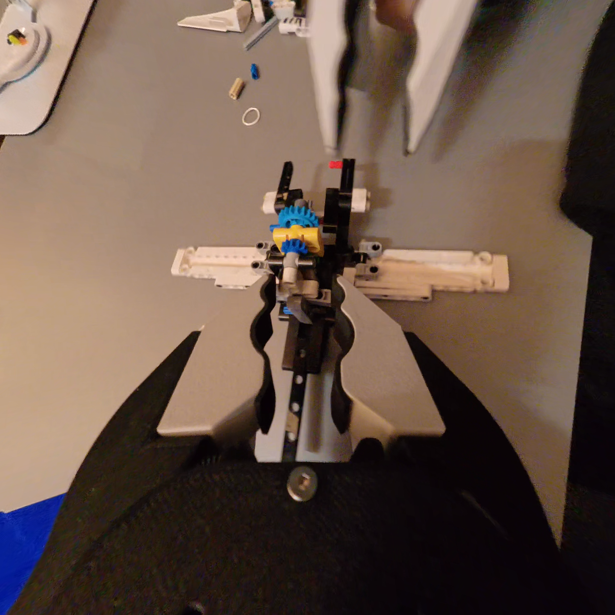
### Which one is more in the foreground, the white tray seen at (23, 66) or the point at (260, 187)?
the point at (260, 187)

### What's the range from the camera to the point at (227, 31)?
25.8 centimeters

### Let me check the distance from the point at (312, 11) to the point at (326, 12).
0.9 centimeters

### which one closer to camera, the point at (207, 177) or the point at (326, 12)?
the point at (326, 12)

### How long would a straight line from the point at (227, 31) to the white tray seen at (23, 66) be?
27.4 centimeters

